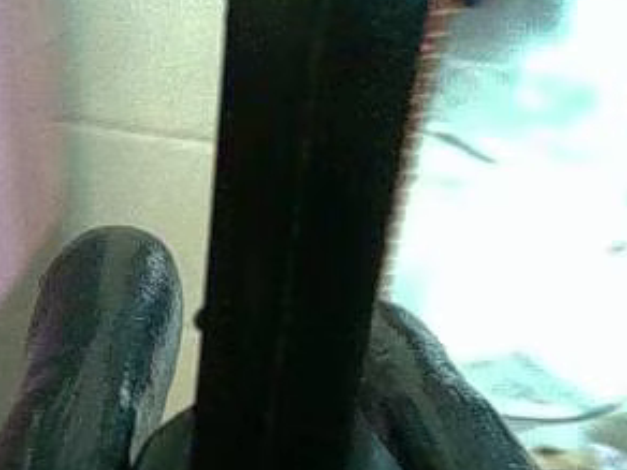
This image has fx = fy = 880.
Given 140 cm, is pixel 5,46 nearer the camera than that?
yep
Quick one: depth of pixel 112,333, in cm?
7.5
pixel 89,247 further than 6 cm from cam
yep
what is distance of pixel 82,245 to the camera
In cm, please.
9.6
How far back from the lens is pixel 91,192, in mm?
929
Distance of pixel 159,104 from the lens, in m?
0.868
